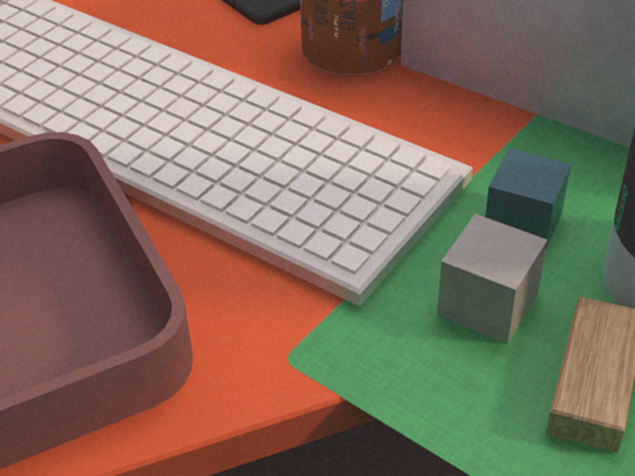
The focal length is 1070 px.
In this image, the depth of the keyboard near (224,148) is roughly 68.2 cm.
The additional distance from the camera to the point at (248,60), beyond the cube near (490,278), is 22.3 cm.
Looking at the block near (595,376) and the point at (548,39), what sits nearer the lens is the block near (595,376).
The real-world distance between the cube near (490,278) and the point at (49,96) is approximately 34.3 cm.
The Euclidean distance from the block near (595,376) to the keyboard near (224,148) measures 27.6 cm.
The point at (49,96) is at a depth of 73.0 cm.
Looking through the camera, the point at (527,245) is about 57.6 cm away.
